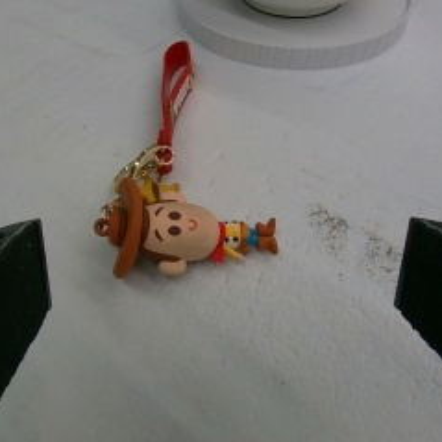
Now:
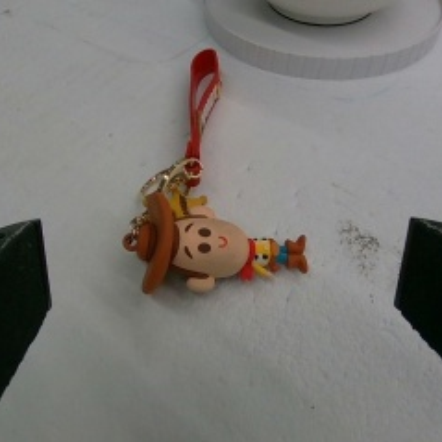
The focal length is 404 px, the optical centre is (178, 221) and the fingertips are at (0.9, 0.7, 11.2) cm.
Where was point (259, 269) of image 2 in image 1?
[231, 251]
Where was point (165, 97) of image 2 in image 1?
[138, 88]
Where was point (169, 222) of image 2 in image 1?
[138, 206]
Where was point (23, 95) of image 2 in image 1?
out of view
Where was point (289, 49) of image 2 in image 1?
[261, 40]
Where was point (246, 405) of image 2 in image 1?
[218, 384]
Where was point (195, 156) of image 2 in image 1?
[166, 143]
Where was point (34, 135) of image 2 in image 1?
[7, 129]
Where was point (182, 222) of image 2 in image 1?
[152, 207]
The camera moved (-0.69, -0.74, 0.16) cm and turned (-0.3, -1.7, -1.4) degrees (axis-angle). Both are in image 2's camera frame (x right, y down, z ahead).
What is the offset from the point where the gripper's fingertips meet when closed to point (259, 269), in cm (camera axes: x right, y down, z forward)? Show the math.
Same point in image 1: (231, 251)
Lens distortion: small
Without the rotation = (231, 251) rotated by (0.3, 1.7, 1.4) degrees = (242, 250)
Disparity in y = 250 − 269 = -19 px
Pixels from centre = 250 − 221 = 29 px
Depth = (focal length × move down − pixels from centre × move ahead) ÷ disparity = (404 × (-0.74) − 29 × 0.16) ÷ (-19) = (-298.96 − 4.64) ÷ (-19) = -303.6 ÷ (-19) = 16.0 cm
Right of the camera = (x − centre x) × depth ÷ focal length = (259 − 178) × 16.0 ÷ 404 = 3.2 cm
Down from the camera = (y − centre y) × depth ÷ focal length = (269 − 221) × 16.0 ÷ 404 = 1.9 cm
From the fingertips = (right, down, depth) − fingertips = (3.2, 1.9, 16.0) − (0.9, 0.7, 11.2) = (2.3, 1.2, 4.8) cm
Between the fingers? no
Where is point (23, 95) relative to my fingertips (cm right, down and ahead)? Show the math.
Same point in image 1: out of view, so can't triangulate
Estimated depth ≈ 25.9 cm
Right of the camera ≈ -10.1 cm
Down from the camera ≈ -8.2 cm
From the fingertips = (right, down, depth) − fingertips = (-10.1, -8.2, 25.9) − (0.9, 0.7, 11.2) = (-11.0, -8.9, 14.7) cm
Between the fingers? no
